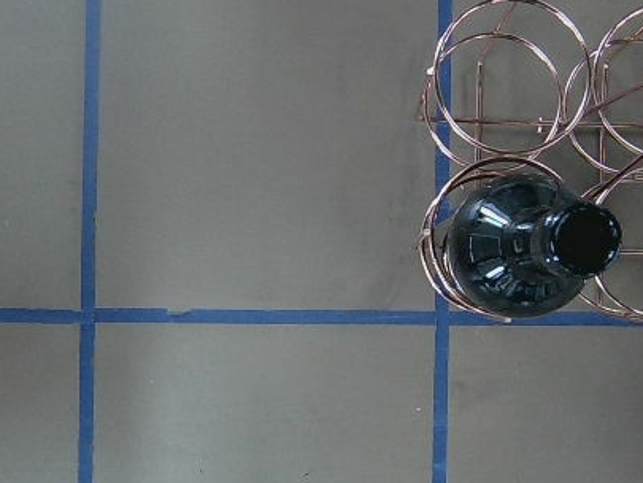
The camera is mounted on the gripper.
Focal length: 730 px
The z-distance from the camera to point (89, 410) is 51.6 cm.
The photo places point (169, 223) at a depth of 51.9 cm.
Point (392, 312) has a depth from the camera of 50.4 cm.
